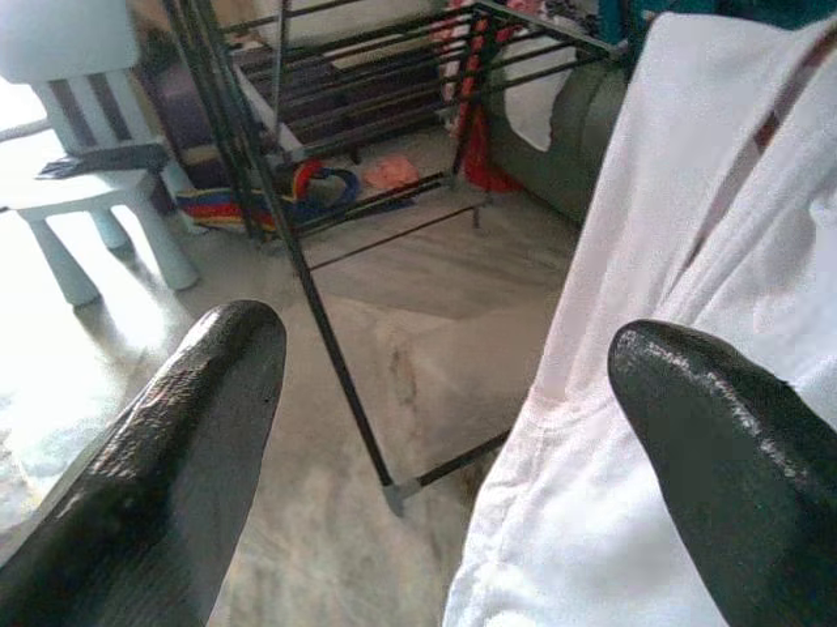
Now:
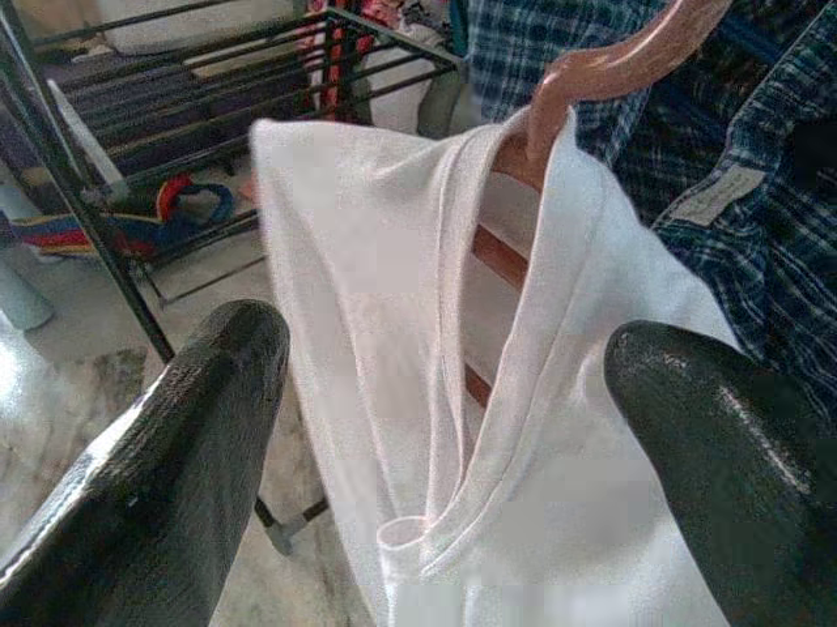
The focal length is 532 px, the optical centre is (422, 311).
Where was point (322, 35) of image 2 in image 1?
[463, 28]
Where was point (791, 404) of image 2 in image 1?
on the gripper
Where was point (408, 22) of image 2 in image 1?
[551, 15]
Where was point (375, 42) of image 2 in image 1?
[521, 32]
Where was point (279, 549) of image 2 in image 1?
[392, 508]
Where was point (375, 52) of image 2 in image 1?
[518, 42]
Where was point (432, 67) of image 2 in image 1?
[573, 57]
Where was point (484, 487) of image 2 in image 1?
hidden
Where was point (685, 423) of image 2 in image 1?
on the gripper
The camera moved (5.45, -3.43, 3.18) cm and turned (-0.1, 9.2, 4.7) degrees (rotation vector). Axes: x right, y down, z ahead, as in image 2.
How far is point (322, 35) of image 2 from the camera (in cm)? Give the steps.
In image 1: (463, 28)
Lens distortion: small
Without the rotation = (463, 28) rotated by (0.1, -9.2, -4.7) degrees = (354, 27)
Parallax in x = 354 − 322 = 32 px
Pixels from centre = 354 − 422 = -68 px
Depth = (focal length × move right − pixels from centre × move ahead) / parallax = (532 × 5.45 − (-68) × 3.18) / 32 = (2899.4 − (-216.24)) / 32 = 3115.64 / 32 = 97.4 cm
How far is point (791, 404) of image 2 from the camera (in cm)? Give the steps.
In image 1: it moves with the camera, so can't triangulate
Estimated depth ≈ 6.6 cm
